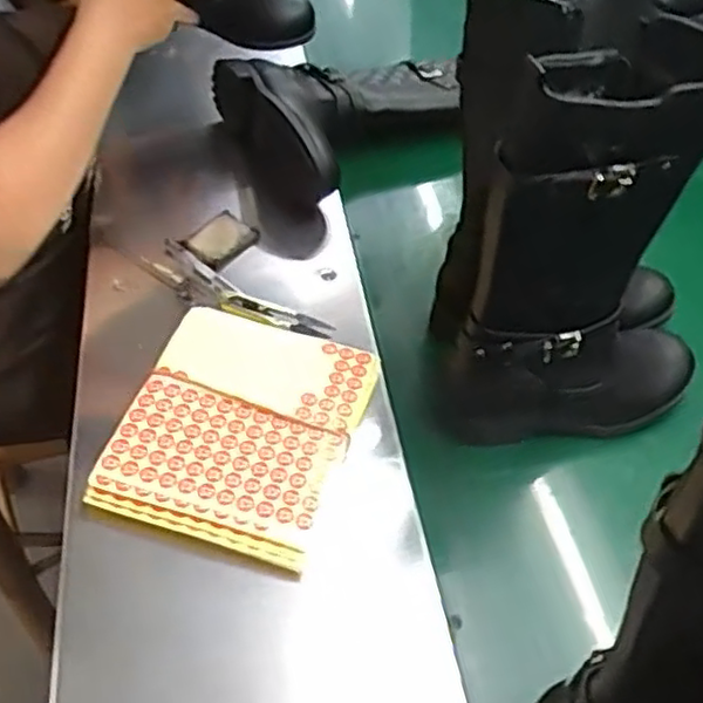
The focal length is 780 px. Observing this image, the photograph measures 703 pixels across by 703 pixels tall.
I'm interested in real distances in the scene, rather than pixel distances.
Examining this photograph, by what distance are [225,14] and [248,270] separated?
26.1 centimetres

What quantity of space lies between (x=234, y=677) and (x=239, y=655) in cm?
1.4

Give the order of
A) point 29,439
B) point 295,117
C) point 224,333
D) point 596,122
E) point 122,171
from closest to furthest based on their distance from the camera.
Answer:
1. point 596,122
2. point 224,333
3. point 295,117
4. point 29,439
5. point 122,171

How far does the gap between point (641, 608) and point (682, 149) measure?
0.283 m

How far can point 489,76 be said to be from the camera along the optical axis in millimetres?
532

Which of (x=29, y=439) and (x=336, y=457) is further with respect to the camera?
(x=29, y=439)

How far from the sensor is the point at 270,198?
877 mm

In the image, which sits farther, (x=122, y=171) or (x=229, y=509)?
(x=122, y=171)

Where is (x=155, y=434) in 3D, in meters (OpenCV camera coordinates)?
(-0.139, 0.059, 0.554)

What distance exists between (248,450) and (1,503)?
1.921 ft

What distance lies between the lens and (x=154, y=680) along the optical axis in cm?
48.9

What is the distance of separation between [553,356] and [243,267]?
14.49 inches

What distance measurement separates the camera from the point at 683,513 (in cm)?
28.4

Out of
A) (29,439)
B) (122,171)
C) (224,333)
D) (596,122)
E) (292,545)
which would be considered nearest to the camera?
(596,122)

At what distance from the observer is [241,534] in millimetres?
517

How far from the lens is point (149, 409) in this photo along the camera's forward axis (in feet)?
1.862

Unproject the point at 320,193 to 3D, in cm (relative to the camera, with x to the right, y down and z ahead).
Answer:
(-3.1, -15.5, 76.8)

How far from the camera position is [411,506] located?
0.806 meters

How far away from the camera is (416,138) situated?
2.916ft

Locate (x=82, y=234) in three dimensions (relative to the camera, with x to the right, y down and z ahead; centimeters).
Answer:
(-26.4, -11.5, 76.5)

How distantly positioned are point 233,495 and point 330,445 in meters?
0.078

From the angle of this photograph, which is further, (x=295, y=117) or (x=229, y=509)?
(x=295, y=117)

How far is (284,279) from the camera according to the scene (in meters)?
0.820
